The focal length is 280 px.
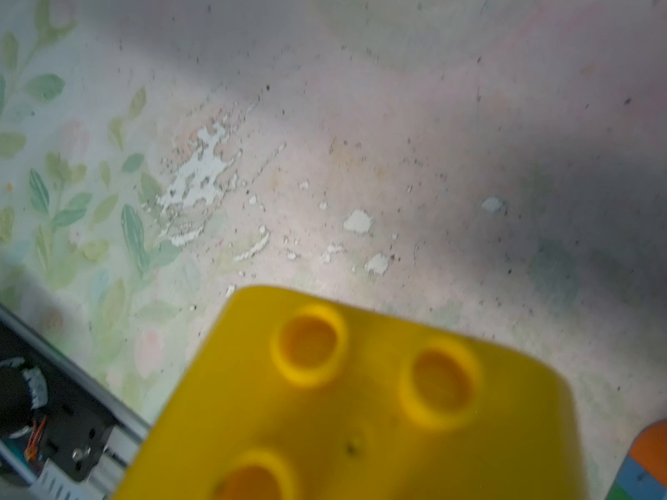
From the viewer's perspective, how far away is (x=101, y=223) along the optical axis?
0.966 ft

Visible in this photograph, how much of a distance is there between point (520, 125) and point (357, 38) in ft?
0.472

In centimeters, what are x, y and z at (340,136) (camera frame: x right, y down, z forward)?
(0.7, -8.7, 23.5)

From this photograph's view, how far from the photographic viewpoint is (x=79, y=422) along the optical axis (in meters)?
0.278

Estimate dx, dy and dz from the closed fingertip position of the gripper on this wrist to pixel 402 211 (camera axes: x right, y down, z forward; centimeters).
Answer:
(4.9, -8.1, 12.6)

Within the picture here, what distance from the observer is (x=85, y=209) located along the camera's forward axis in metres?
0.300

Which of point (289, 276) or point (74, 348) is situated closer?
point (289, 276)

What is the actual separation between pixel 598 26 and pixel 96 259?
0.459 metres

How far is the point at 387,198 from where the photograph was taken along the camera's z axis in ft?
0.732

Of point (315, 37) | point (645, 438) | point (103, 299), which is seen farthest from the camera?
point (103, 299)

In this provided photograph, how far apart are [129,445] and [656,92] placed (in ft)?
1.652

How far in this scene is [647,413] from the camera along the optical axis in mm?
173

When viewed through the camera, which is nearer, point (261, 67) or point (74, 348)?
point (261, 67)

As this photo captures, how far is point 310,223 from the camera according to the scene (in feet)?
0.783

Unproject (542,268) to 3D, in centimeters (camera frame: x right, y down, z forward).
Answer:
(15.0, 1.3, 19.3)

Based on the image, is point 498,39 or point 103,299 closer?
point 498,39

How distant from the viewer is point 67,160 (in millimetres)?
308

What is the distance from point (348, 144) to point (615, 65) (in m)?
0.192

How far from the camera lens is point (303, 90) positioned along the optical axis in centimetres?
24.5

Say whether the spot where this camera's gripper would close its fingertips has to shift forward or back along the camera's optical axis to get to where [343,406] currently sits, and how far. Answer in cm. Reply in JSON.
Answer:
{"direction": "back", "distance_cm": 4.9}

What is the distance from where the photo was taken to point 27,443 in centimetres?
28.7

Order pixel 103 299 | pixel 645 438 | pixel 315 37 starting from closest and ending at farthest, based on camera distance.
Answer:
pixel 645 438, pixel 315 37, pixel 103 299

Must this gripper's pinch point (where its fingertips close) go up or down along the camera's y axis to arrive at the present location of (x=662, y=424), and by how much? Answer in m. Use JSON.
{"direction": "down", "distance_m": 0.054}

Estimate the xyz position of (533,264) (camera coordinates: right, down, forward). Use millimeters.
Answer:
(145, 10, 195)

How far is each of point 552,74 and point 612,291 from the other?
14.9cm

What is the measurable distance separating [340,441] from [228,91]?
0.946 feet

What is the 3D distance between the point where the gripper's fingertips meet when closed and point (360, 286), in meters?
0.136
